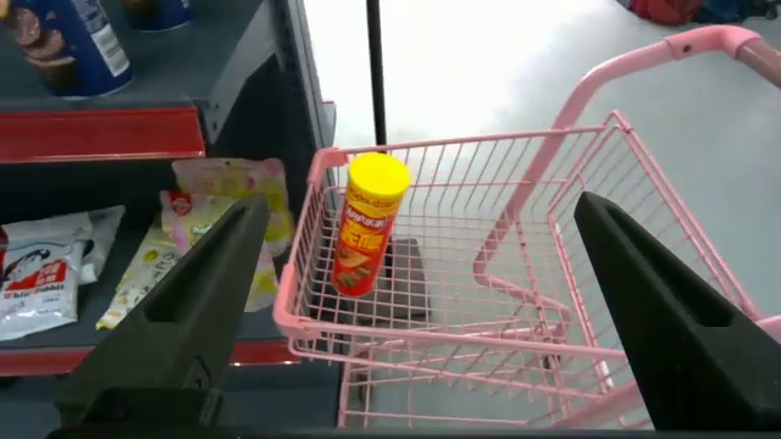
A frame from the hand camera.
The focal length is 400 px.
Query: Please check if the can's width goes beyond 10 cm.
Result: Nope.
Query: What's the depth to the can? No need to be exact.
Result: Roughly 46 cm from the viewpoint.
